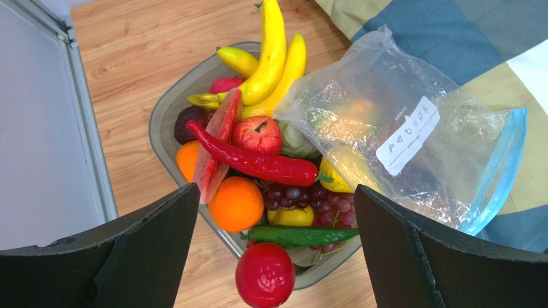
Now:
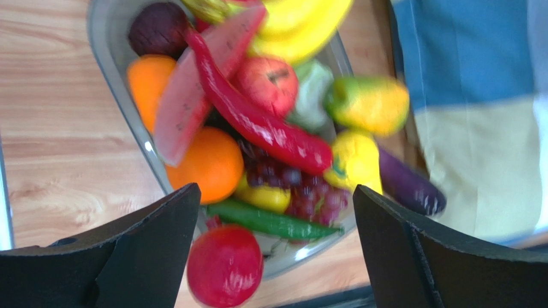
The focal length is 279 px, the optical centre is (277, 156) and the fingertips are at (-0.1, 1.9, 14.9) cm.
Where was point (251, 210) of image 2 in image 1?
[279, 229]
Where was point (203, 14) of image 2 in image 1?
[205, 106]
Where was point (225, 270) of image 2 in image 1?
[258, 274]
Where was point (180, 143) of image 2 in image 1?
[202, 187]
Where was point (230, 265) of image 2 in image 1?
[261, 270]
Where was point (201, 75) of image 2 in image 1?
[203, 143]
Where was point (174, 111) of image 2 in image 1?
[199, 170]
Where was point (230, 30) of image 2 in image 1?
[221, 110]
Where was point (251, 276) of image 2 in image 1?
[282, 278]
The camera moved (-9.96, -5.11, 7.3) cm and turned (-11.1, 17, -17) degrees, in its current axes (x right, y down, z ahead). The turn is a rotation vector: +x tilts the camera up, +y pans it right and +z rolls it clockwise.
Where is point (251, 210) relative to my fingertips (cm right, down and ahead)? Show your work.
In image 1: (279, 229)
Lens distortion: small
Corrected for the turn = (279, 229) rotated by (11.1, -17, 17) degrees = (182, 161)
Parallax in x = 182 - 251 = -69 px
Pixels from centre = 182 - 277 = -95 px
Depth = (focal length * move right - pixels from centre * move ahead) / parallax = (279 * (-9.96) - (-95) * 7.3) / (-69) = (-2778.84 - (-693.5)) / (-69) = -2085.34 / (-69) = 30.2 cm
Right of the camera = (x - centre x) * depth / focal length = (251 - 277) * 30.2 / 279 = -2.8 cm
Down from the camera = (y - centre y) * depth / focal length = (210 - 156) * 30.2 / 279 = 5.8 cm
Offset = (right, down, depth) - fingertips = (-2.8, 5.8, 30.2) - (-0.1, 1.9, 14.9) = (-2.7, 3.9, 15.3) cm
Would the fingertips close on that exact spot? no
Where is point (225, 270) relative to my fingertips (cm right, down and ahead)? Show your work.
In image 1: (258, 274)
Lens distortion: small
Corrected for the turn = (258, 274) rotated by (11.1, -17, 17) degrees = (148, 199)
Parallax in x = 148 - 225 = -77 px
Pixels from centre = 148 - 277 = -129 px
Depth = (focal length * move right - pixels from centre * move ahead) / parallax = (279 * (-9.96) - (-129) * 7.3) / (-77) = (-2778.84 - (-941.7)) / (-77) = -1837.14 / (-77) = 23.9 cm
Right of the camera = (x - centre x) * depth / focal length = (225 - 277) * 23.9 / 279 = -4.5 cm
Down from the camera = (y - centre y) * depth / focal length = (270 - 156) * 23.9 / 279 = 9.8 cm
Offset = (right, down, depth) - fingertips = (-4.5, 9.8, 23.9) - (-0.1, 1.9, 14.9) = (-4.4, 7.9, 9.0) cm
Would the fingertips close on that exact spot? no
